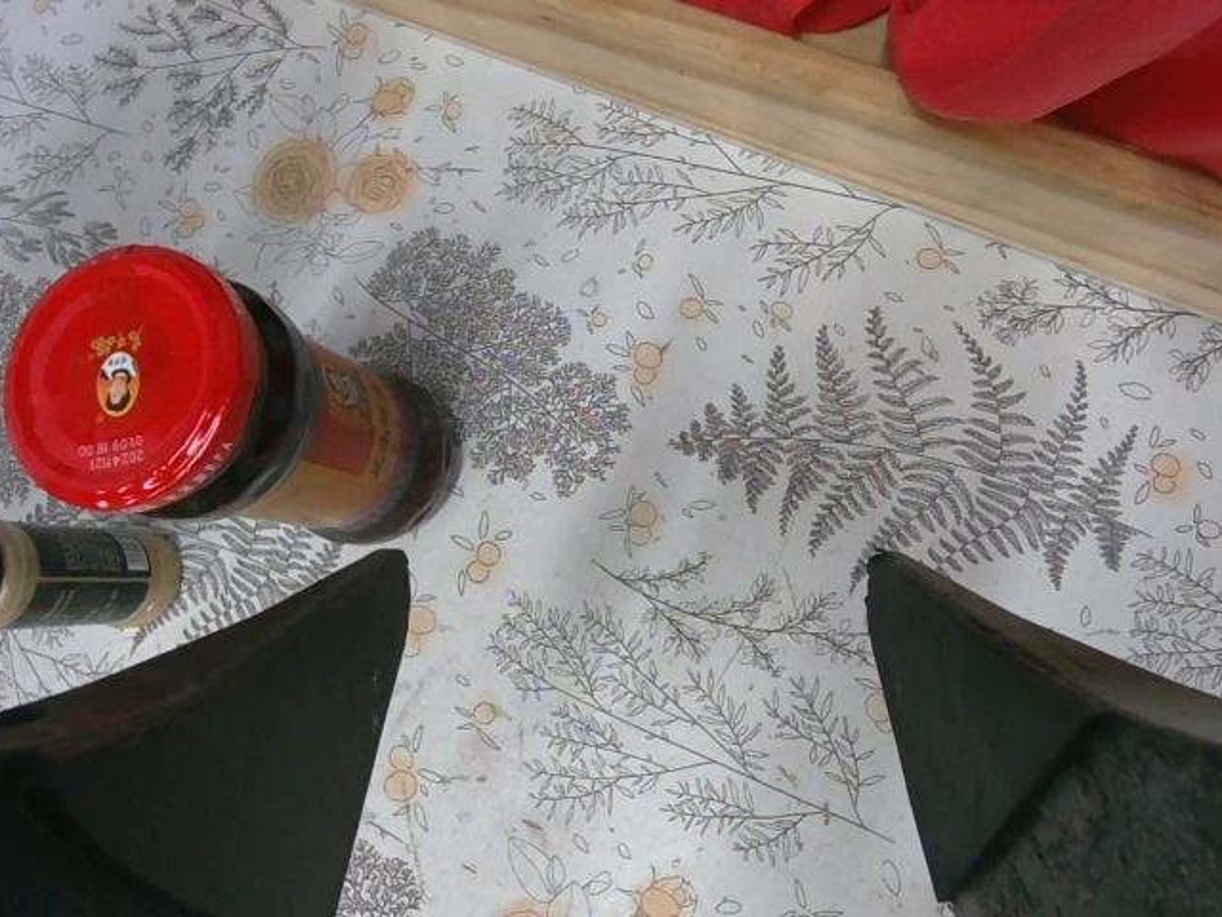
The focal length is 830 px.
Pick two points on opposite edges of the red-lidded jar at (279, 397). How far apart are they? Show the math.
Physical size ≈ 13.5 cm
Opposite edges: (7, 363), (447, 419)
Size in the image = √((447 - 7)² + (419 - 363)²) = 444 px
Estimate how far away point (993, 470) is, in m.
0.284
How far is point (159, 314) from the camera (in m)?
0.196
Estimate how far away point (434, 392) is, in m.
0.327
